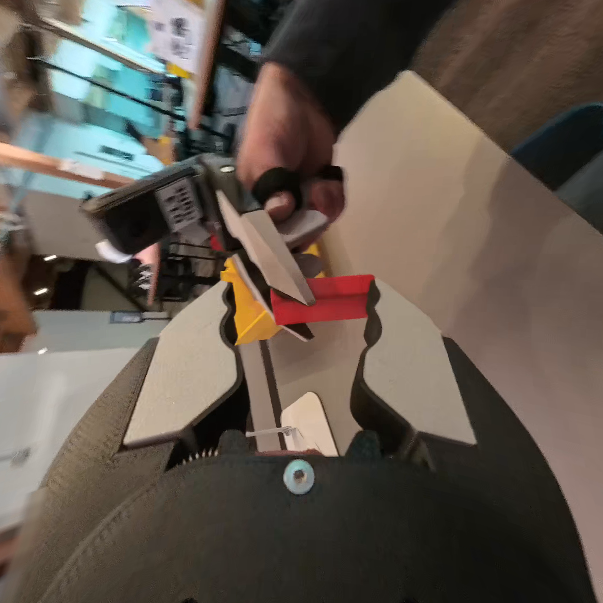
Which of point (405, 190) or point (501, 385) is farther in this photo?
point (405, 190)

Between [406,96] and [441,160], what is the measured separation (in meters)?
0.12

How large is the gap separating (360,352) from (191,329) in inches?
13.28

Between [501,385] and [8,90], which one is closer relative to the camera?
[501,385]

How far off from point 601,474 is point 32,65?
8518 millimetres

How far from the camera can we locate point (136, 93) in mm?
4825

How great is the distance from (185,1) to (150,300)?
214.4cm

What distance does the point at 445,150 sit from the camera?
0.30 metres

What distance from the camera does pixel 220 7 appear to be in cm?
110.1

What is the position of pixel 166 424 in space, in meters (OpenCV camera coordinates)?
(-0.033, 0.030, 0.062)

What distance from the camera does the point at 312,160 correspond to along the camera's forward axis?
0.672 ft

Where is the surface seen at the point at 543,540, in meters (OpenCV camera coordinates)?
(0.042, 0.042, 0.044)

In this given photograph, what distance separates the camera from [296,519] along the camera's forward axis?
0.04 meters

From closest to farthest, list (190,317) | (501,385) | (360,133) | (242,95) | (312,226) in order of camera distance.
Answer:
(190,317)
(312,226)
(501,385)
(360,133)
(242,95)

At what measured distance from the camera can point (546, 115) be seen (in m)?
0.74

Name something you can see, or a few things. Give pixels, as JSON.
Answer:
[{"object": "background shelves", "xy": [107, 98]}]

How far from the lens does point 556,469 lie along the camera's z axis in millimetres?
210

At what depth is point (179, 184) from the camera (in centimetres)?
20.2
